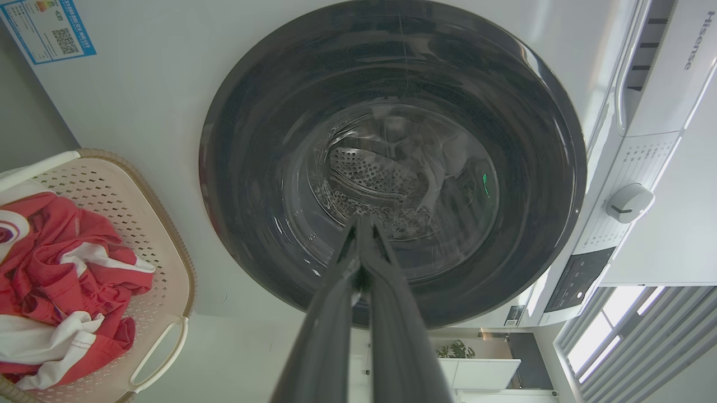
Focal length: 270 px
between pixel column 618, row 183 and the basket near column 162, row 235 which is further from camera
the basket near column 162, row 235
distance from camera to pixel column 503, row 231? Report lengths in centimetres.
roughly 36.6 centimetres
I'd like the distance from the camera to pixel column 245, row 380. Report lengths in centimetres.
roughly 91.5 centimetres
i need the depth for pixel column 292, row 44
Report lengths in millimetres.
roughly 263 millimetres
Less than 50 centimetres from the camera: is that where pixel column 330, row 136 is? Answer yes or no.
yes
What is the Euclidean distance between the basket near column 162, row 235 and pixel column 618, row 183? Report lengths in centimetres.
roughly 65.5 centimetres
